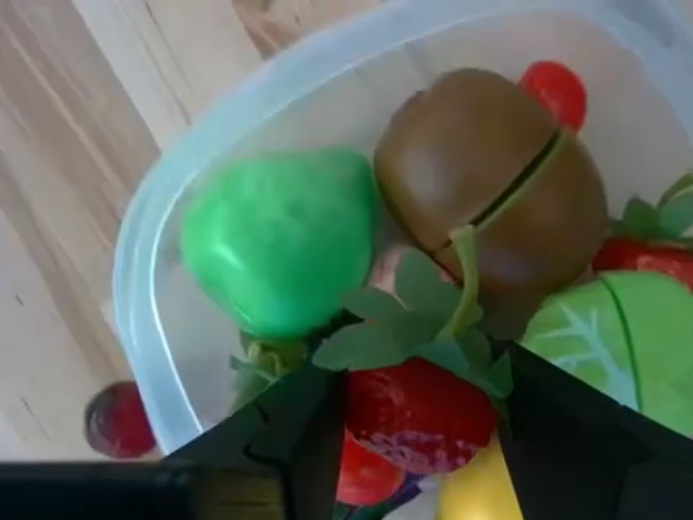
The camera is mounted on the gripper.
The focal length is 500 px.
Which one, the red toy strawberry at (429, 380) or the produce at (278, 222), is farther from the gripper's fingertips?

The produce.

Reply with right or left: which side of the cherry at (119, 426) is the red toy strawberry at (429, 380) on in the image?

Right.

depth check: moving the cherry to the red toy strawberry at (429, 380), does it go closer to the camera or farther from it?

Closer.

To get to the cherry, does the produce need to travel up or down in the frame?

Down.

